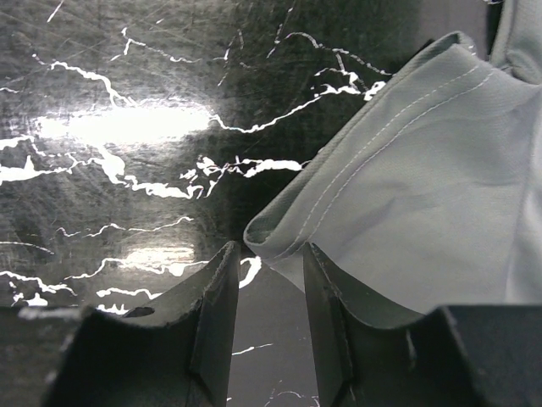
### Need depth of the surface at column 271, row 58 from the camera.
It's roughly 0.140 m from the lens.

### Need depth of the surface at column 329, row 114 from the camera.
It's roughly 0.150 m from the lens.

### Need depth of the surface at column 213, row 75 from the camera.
It's roughly 0.139 m from the lens.

